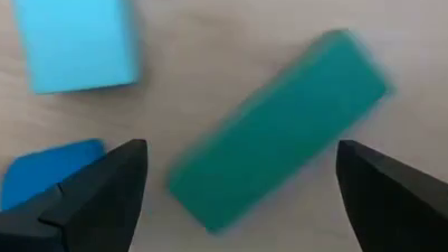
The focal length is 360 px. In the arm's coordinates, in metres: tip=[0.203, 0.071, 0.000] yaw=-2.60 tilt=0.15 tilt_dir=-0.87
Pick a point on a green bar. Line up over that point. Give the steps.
Green bar: at (278, 129)
Spot straight below the gripper: (242, 145)
Gap right in the picture ≈ 0.012 m
Gap up in the picture ≈ 0.006 m
Picture right, in the arm's axes = (cos(yaw), sin(yaw)) = (cos(-2.60), sin(-2.60)) = (-0.857, -0.516)
Picture up, in the arm's axes = (-sin(yaw), cos(yaw)) = (0.516, -0.857)
Move = gap right × picture right + gap up × picture up = 0.012 × (-0.857, -0.516) + 0.006 × (0.516, -0.857) = (-0.007, -0.011) m
New position = tip + move = (0.203, 0.071) + (-0.007, -0.011) = (0.196, 0.060) m
Distance to move = √((-0.007)² + (-0.011)²) = 0.013 m
Lined up before the move (within 0.02 m)? 0.013 < 0.02, so yes
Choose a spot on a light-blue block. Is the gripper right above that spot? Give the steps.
Light-blue block: at (73, 20)
Spot straight below the gripper: (242, 145)
Gap right in the picture ≈ -0.049 m
Gap up in the picture ≈ 0.039 m
Picture right, in the arm's axes = (cos(yaw), sin(yaw)) = (cos(-2.60), sin(-2.60)) = (-0.857, -0.516)
Picture up, in the arm's axes = (-sin(yaw), cos(yaw)) = (0.516, -0.857)
Move = gap right × picture right + gap up × picture up = -0.049 × (-0.857, -0.516) + 0.039 × (0.516, -0.857) = (0.062, -0.008) m
New position = tip + move = (0.203, 0.071) + (0.062, -0.008) = (0.265, 0.063) m
Distance to move = √(0.062² + (-0.008)²) = 0.063 m
Lined up (within 0.02 m)? 0.063 ≥ 0.02, so no
